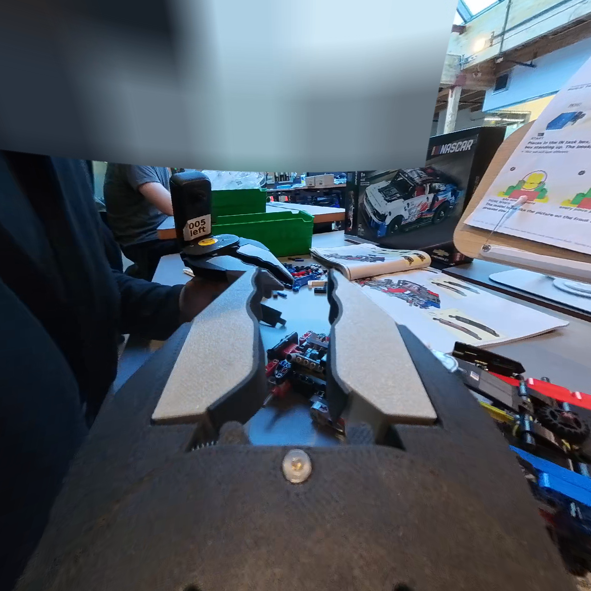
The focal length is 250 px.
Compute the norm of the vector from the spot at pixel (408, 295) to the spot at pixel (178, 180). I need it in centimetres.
approx. 37.6 centimeters
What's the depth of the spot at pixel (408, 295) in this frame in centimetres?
approx. 42.1 centimeters
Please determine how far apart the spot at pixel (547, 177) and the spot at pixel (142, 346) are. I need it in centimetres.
approx. 63.4 centimeters
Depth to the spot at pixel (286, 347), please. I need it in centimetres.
approx. 26.8 centimeters
